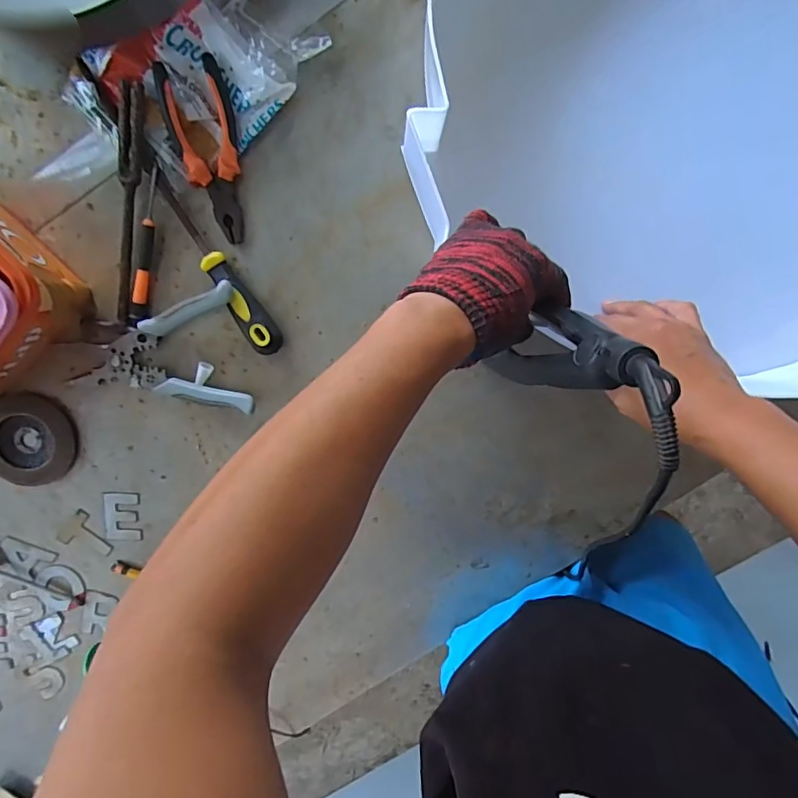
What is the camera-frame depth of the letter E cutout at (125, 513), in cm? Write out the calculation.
Edge pixels: (122, 492), (122, 541)
Actual span across the view ≈ 5.2 cm
Apparent span = 541 - 492 = 49 px
Focal length ≈ 530 px
Depth = focal length · actual span / apparent span = 530 · 5.2 / 49 = 56.2 cm
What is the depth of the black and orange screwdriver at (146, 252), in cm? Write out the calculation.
Edge pixels: (154, 161), (142, 320)
Actual span across the view ≈ 15.3 cm
Apparent span = √((154 - 142)² + (320 - 161)²) = 159 px
Depth = focal length · actual span / apparent span = 530 · 15.3 / 159 = 51.0 cm
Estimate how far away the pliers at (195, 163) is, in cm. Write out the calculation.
Edge pixels: (202, 61), (244, 233)
Actual span across the view ≈ 16.4 cm
Apparent span = √((244 - 202)² + (233 - 61)²) = 177 px
Depth = focal length · actual span / apparent span = 530 · 16.4 / 177 = 49.1 cm
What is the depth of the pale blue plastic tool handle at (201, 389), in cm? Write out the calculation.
Edge pixels: (153, 387), (253, 411)
Actual span across the view ≈ 10.3 cm
Apparent span = √((253 - 153)² + (411 - 387)²) = 103 px
Depth = focal length · actual span / apparent span = 530 · 10.3 / 103 = 53.0 cm
